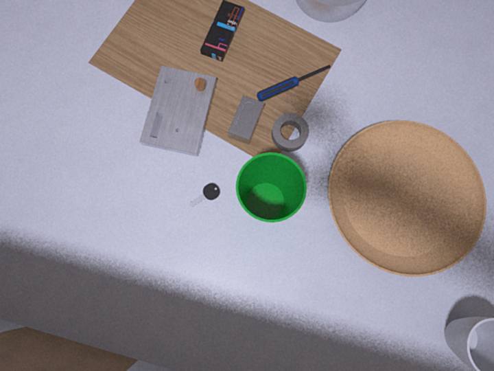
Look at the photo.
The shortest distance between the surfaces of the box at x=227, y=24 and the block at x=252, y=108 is 7.6 cm.
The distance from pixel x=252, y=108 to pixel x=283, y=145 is 7.4 cm.
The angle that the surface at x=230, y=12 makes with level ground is 0 degrees.
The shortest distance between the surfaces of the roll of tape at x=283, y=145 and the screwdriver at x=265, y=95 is 3.7 cm.
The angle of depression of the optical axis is 78 degrees.
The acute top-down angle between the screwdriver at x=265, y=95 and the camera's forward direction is 62 degrees.
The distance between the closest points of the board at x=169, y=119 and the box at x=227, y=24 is 3.5 cm.
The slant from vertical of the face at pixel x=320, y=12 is 7 degrees.
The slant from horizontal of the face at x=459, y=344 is 83 degrees.
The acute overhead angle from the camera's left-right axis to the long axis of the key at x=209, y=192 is 33 degrees.
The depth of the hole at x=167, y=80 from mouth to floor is 0.7 cm.
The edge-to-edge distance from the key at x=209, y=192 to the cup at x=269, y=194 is 3.9 cm.
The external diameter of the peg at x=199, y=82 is 1.6 cm.
